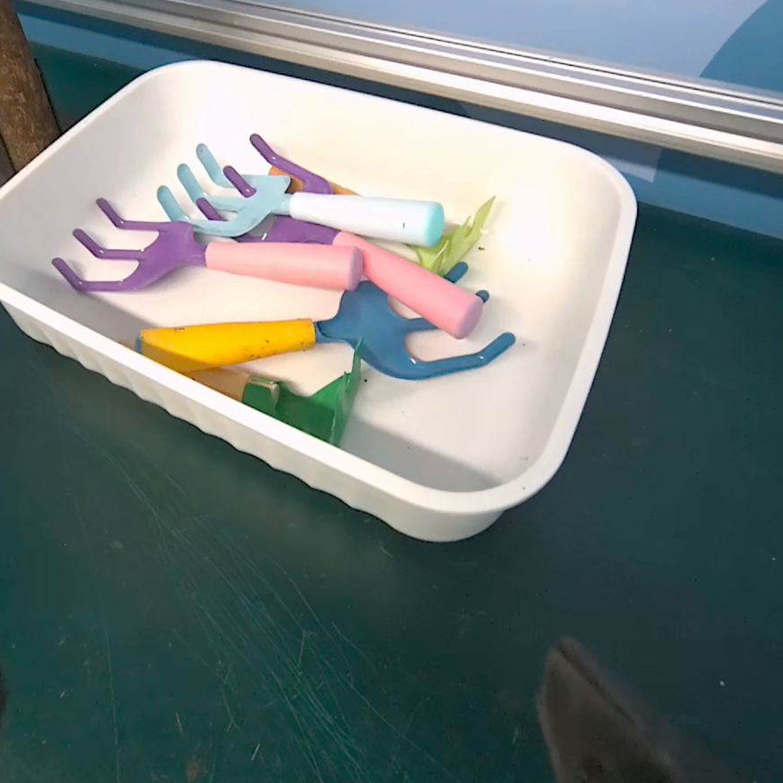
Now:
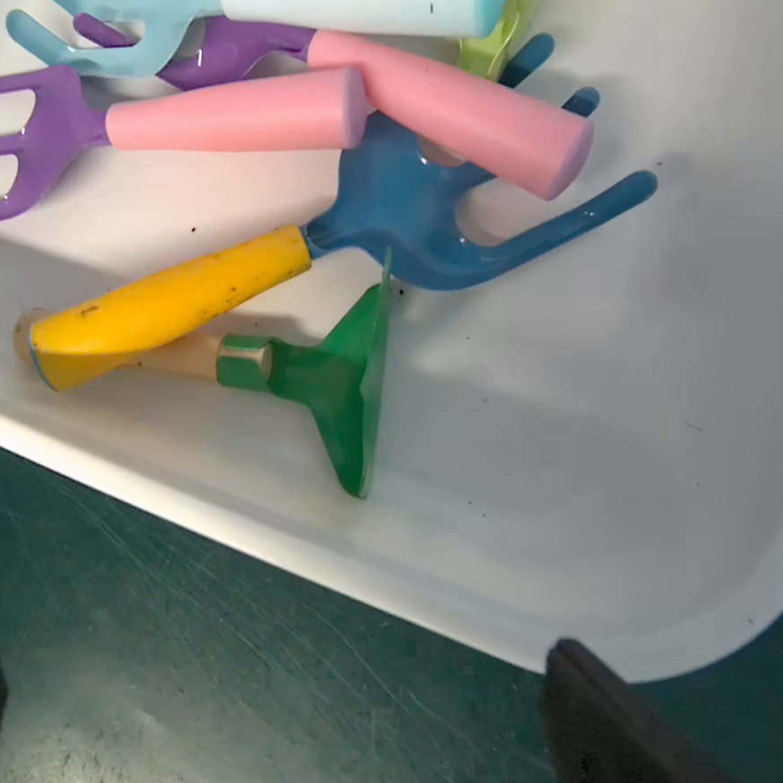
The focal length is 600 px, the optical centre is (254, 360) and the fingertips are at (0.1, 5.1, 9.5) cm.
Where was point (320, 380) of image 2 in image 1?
[307, 413]
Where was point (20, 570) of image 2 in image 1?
[63, 506]
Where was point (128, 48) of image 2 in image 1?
[222, 222]
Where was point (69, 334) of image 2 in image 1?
[164, 338]
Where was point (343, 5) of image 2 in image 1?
[356, 218]
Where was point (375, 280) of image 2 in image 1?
[348, 370]
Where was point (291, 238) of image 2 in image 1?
[307, 324]
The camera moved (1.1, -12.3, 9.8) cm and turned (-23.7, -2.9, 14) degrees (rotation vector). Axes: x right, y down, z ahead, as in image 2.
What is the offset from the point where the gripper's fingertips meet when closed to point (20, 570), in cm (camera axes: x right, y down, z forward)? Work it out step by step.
Same point in image 1: (63, 506)
Lens distortion: small
With the camera's turn undone = (63, 506) rotated by (23.7, 2.9, -14) degrees = (110, 293)
Parallax in y = 293 - 570 = -277 px
Pixels from centre = 293 - 360 = -67 px
Depth = (focal length × move down - pixels from centre × move ahead) / parallax = (600 × (-12.3) - (-67) × 9.8) / (-277) = (-7380 - (-656.6)) / (-277) = -6723.4 / (-277) = 24.3 cm
Right of the camera ≈ -9.5 cm
Down from the camera ≈ 8.0 cm
Offset = (right, down, depth) - fingertips = (-9.5, 8.0, 24.3) - (0.1, 5.1, 9.5) = (-9.6, 2.9, 14.8) cm
Between the fingers? no
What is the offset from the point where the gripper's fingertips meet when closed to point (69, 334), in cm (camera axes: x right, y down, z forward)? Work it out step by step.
Same point in image 1: (164, 338)
Lens distortion: small
With the camera's turn undone = (164, 338) rotated by (23.7, 2.9, -14) degrees = (152, 96)
Parallax in y = 96 - 334 = -238 px
Pixels from centre = 96 - 360 = -264 px
Depth = (focal length × move down - pixels from centre × move ahead) / parallax = (600 × (-12.3) - (-264) × 9.8) / (-238) = (-7380 - (-2587.2)) / (-238) = -4792.8 / (-238) = 20.1 cm
Right of the camera = (x - centre x) × depth / focal length = (69 - 254) × 20.1 / 600 = -6.2 cm
Down from the camera = (y - centre y) × depth / focal length = (334 - 360) × 20.1 / 600 = -0.9 cm
Offset = (right, down, depth) - fingertips = (-6.2, -0.9, 20.1) - (0.1, 5.1, 9.5) = (-6.3, -6.0, 10.6) cm
Between the fingers? no
